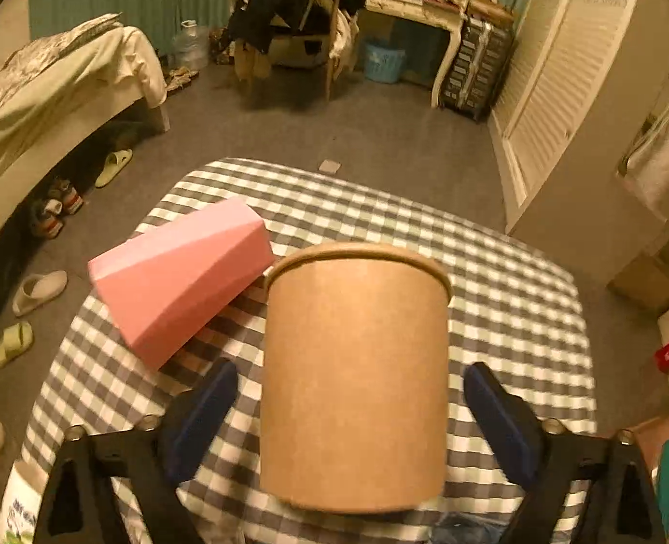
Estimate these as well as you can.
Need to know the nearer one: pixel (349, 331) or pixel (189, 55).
Pixel (349, 331).
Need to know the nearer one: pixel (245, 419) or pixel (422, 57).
Pixel (245, 419).
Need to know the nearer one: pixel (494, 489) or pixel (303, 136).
Pixel (494, 489).
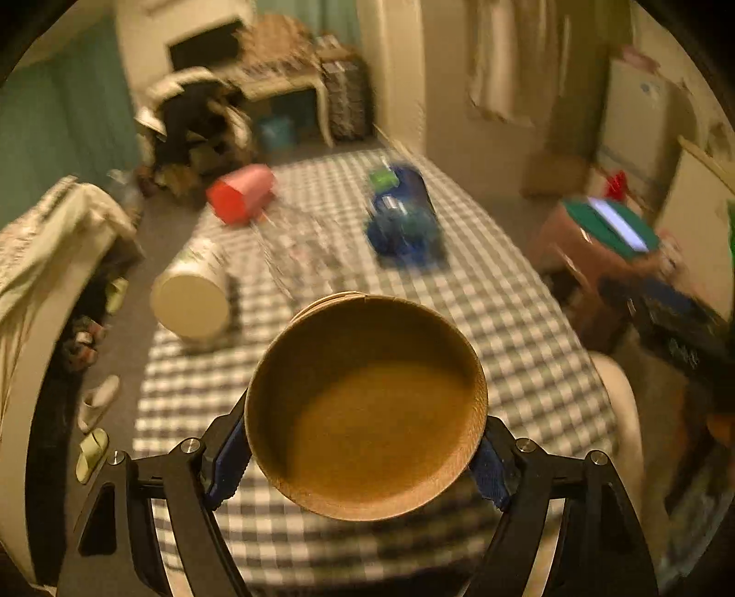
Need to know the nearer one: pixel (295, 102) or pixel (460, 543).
Pixel (460, 543).
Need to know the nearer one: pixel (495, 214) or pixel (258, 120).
Pixel (495, 214).
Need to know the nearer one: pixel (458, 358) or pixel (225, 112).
Pixel (458, 358).
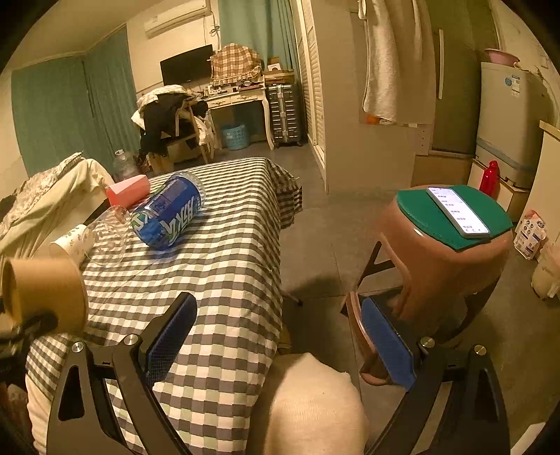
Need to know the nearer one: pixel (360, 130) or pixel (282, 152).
Pixel (360, 130).
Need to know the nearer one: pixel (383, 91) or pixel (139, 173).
Pixel (383, 91).
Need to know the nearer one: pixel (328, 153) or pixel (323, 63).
Pixel (323, 63).
